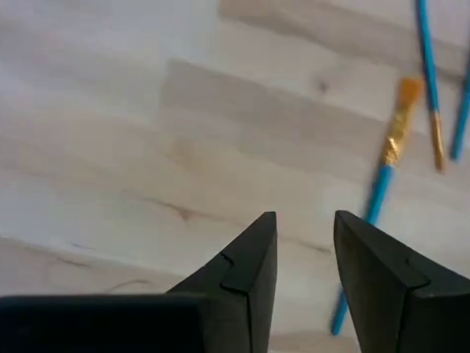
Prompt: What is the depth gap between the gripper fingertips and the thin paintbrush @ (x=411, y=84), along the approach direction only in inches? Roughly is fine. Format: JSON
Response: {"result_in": 5}

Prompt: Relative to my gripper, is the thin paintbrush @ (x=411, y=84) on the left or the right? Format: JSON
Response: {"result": "right"}

